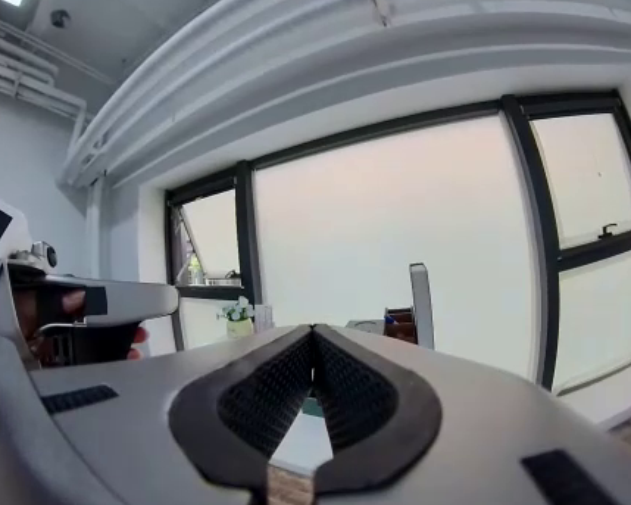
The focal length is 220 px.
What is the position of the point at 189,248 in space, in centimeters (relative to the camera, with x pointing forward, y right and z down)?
(188.7, -115.8, -1.5)

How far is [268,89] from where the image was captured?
0.991m

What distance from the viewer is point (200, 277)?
1.899 meters

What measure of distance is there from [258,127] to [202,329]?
1570mm

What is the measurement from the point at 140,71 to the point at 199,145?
0.576 meters

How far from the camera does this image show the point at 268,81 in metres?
0.939

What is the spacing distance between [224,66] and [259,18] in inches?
11.24

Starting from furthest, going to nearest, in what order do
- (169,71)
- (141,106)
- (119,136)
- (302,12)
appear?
(119,136)
(141,106)
(169,71)
(302,12)

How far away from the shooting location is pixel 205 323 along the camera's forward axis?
1667 millimetres

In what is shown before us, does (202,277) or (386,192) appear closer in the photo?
(386,192)

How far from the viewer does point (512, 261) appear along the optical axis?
3.023 feet

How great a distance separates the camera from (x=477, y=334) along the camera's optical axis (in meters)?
1.007

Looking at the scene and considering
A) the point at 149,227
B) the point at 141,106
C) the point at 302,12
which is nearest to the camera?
the point at 302,12

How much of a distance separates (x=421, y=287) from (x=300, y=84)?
3.516ft

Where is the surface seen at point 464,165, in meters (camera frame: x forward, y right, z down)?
(0.980, 0.786, -0.432)

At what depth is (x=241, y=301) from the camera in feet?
3.262

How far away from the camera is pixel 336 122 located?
3.401ft

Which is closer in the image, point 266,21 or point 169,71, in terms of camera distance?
point 266,21

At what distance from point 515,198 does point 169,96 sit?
1.881 metres

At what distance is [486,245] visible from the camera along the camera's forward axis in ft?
3.182

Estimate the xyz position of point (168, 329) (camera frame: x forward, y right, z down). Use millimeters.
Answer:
(1684, -1236, 684)

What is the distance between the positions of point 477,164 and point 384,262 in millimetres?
726
